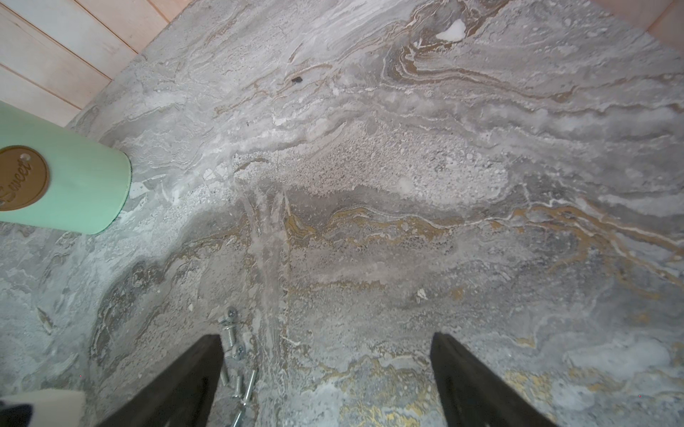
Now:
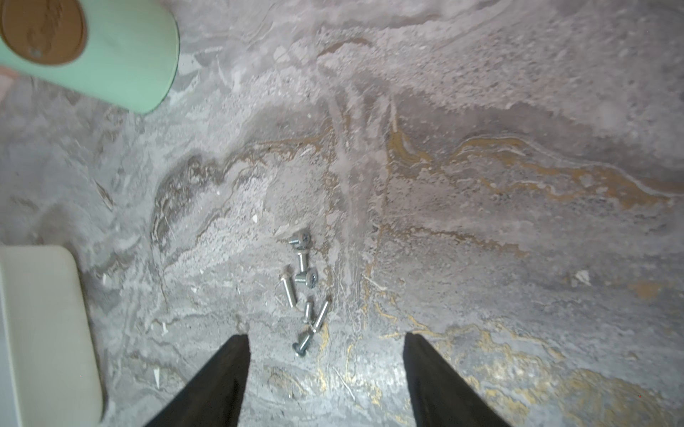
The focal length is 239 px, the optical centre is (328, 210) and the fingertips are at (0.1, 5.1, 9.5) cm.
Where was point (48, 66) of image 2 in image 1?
[8, 211]
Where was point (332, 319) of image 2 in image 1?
[260, 388]
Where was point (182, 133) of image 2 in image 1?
[129, 245]
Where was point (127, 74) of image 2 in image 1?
[81, 205]
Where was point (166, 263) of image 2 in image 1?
[103, 377]
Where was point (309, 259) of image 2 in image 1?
[236, 333]
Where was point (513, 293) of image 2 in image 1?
[385, 319]
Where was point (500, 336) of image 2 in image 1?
[385, 360]
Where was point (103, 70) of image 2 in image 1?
[60, 207]
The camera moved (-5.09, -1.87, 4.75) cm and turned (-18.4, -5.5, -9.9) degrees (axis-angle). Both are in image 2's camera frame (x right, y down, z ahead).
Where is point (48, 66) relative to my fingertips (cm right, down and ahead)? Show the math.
Same point in image 1: (8, 211)
Lens distortion: small, but non-square pixels can throw off triangulation
Estimated depth ≈ 17.5 cm
Right of the camera ≈ -20.6 cm
Down from the camera ≈ -9.9 cm
From the fingertips = (right, down, depth) - fingertips = (-20.6, -9.9, 17.5) - (0.1, 5.1, 9.5) = (-20.7, -15.0, 8.0) cm
Would the fingertips close on that exact spot? no
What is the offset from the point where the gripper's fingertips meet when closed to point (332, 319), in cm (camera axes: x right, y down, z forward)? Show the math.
Same point in image 1: (260, 388)
Lens distortion: small
Without the rotation = (260, 388) rotated by (18.4, 5.5, 9.9) degrees = (274, 277)
Parallax in x = 274 - 332 = -58 px
Pixels from centre = 274 - 328 = -54 px
Depth = (focal length · move right - pixels from centre · move ahead) / parallax = (239 · (-5.09) - (-54) · 4.75) / (-58) = (-1216.51 - (-256.5)) / (-58) = -960.01 / (-58) = 16.6 cm
Right of the camera ≈ 0.3 cm
Down from the camera ≈ 7.1 cm
From the fingertips = (right, down, depth) - fingertips = (0.3, 7.1, 16.6) - (0.1, 5.1, 9.5) = (0.2, 2.0, 7.1) cm
Would the fingertips close on that exact spot? no
